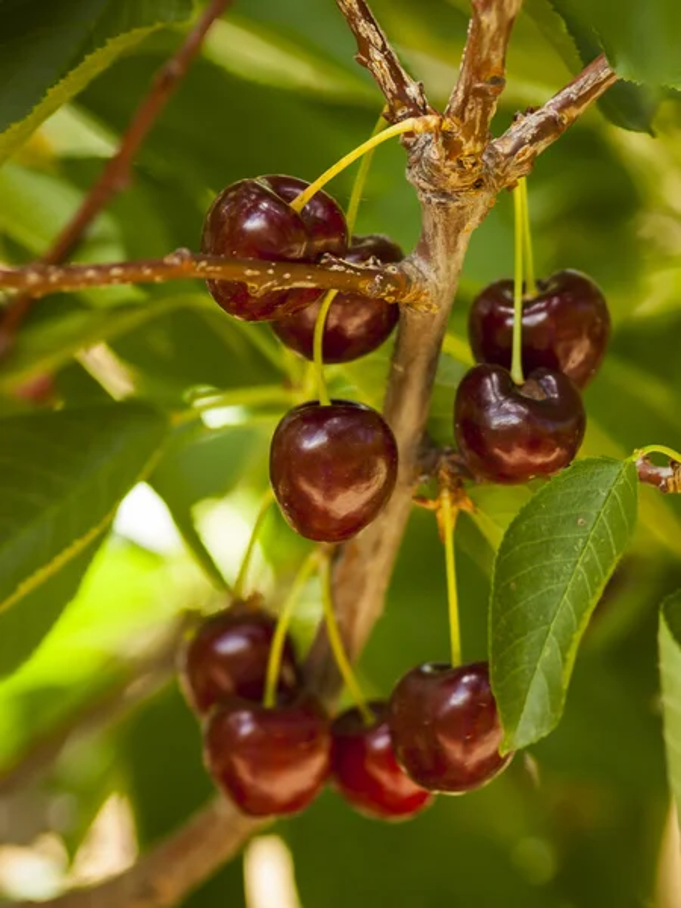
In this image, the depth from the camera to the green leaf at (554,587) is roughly 31 cm.
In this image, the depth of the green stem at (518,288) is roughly 34 cm.
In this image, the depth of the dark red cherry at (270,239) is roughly 29 cm.
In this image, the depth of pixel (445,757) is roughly 34 cm.
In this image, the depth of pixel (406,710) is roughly 35 cm.
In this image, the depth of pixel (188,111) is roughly 45 cm.
